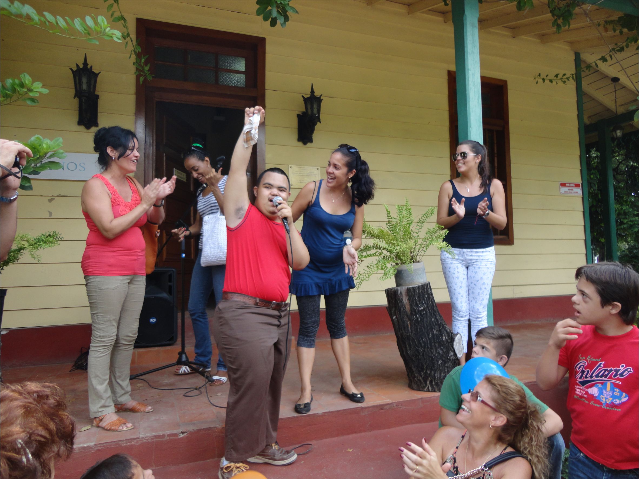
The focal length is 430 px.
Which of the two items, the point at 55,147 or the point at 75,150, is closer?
the point at 55,147

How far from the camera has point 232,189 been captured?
6.66ft

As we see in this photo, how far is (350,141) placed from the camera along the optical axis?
5172 mm

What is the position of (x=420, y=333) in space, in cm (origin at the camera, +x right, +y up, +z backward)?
(71, -66, -302)

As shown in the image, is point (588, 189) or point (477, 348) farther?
point (588, 189)

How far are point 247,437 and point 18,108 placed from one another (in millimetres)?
3728

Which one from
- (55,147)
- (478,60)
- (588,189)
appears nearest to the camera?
(55,147)

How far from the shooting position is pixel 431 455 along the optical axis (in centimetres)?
146

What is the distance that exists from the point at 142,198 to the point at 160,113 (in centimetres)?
267

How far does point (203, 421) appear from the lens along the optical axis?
8.30 feet

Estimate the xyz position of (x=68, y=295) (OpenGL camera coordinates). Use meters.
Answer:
(-2.34, -0.52, -4.04)

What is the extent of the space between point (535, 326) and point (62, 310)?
5.52m

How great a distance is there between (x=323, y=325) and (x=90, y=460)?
2.94m

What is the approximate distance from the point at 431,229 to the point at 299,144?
2.34 meters

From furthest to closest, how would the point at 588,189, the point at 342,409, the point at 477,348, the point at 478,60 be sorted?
the point at 588,189, the point at 478,60, the point at 342,409, the point at 477,348

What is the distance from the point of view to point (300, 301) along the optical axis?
282cm

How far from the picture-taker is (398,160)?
541cm

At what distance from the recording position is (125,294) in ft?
8.17

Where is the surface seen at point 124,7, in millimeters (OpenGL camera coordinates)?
(-1928, 2291, -4277)

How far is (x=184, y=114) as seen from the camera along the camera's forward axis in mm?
6703

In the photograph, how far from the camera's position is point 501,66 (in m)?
6.05

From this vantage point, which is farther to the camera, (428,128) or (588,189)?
(588,189)

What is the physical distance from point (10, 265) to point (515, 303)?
5.83 meters
